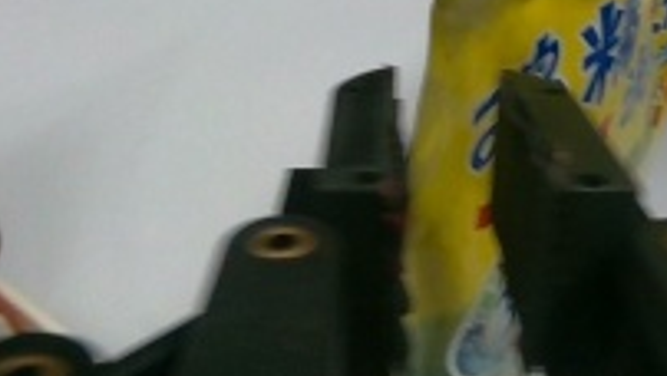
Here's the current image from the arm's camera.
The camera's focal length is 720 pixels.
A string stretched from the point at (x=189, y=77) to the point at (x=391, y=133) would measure 29 centimetres.
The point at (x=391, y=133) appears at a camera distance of 9 centimetres.
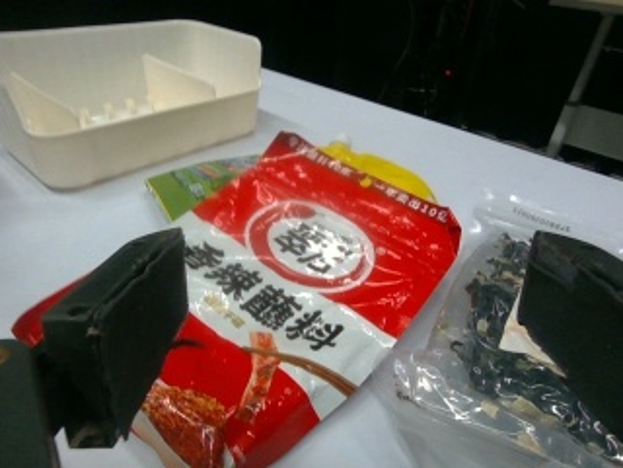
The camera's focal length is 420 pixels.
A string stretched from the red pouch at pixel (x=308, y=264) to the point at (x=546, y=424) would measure 14 centimetres.
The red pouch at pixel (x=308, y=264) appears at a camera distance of 25 centimetres.
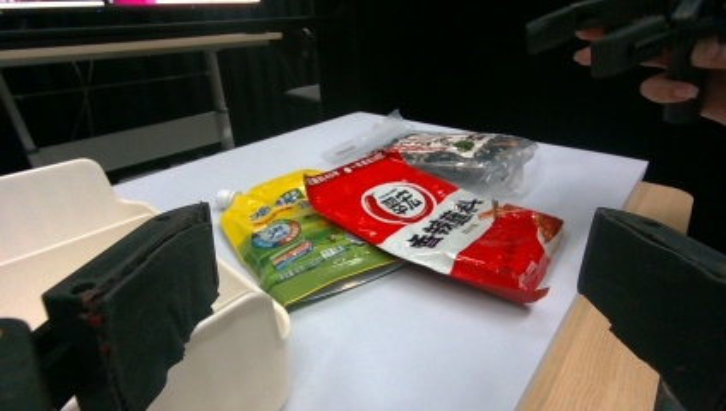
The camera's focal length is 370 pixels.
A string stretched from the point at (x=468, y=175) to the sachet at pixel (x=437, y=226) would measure 11 centimetres.
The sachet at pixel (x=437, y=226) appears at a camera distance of 32 centimetres.
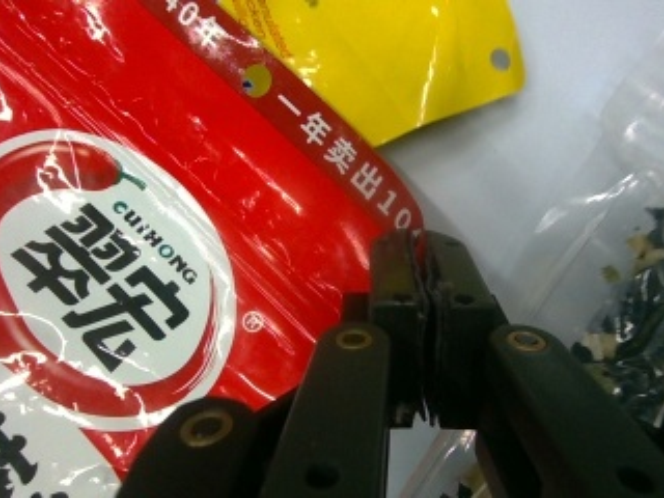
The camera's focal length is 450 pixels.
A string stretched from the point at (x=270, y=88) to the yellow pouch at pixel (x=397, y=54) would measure 4 centimetres.
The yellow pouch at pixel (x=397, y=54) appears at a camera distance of 13 centimetres.
